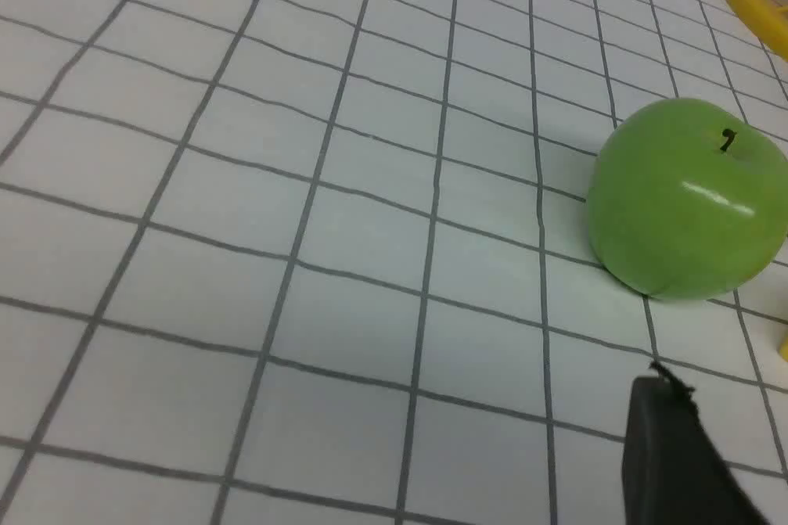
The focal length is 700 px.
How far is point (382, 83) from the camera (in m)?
0.324
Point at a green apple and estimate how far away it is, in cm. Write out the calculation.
Location: (691, 193)
Opposite edges: (600, 152), (773, 256)
Span in the image = √((773 - 600)² + (256 - 152)²) = 202 px
Real span ≈ 7.6 cm
Distance = focal length × real span / span in the image = 700 × 7.6 / 202 = 26.3 cm
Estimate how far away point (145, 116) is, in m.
0.257
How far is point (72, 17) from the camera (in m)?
0.277
